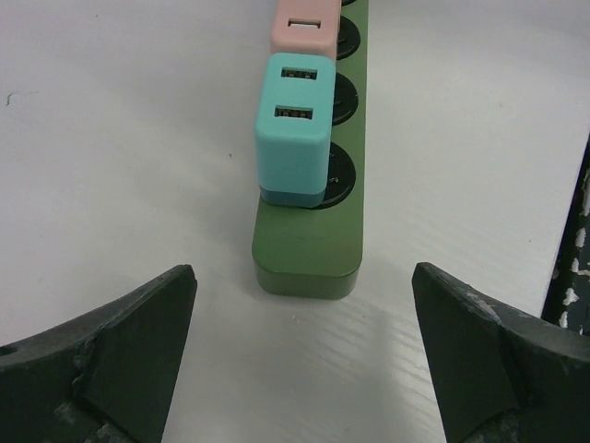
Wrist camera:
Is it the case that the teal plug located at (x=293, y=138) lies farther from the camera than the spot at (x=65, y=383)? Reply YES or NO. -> YES
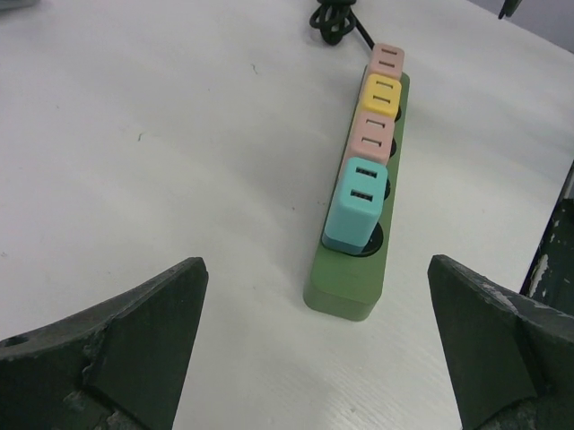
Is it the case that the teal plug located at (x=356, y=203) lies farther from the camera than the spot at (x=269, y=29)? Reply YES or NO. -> NO
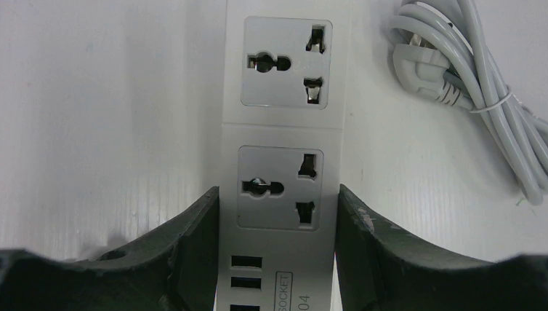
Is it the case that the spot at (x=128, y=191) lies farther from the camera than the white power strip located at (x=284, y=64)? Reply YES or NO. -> YES
